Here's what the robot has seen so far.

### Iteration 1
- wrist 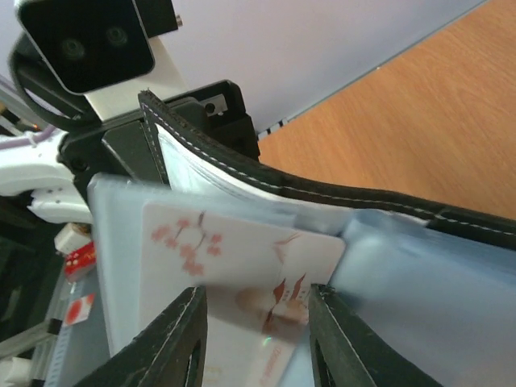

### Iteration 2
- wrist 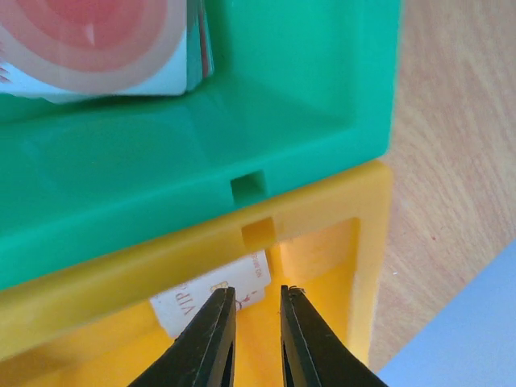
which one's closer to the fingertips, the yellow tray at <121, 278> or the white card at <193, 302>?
the yellow tray
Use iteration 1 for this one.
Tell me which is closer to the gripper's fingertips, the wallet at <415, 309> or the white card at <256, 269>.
the white card
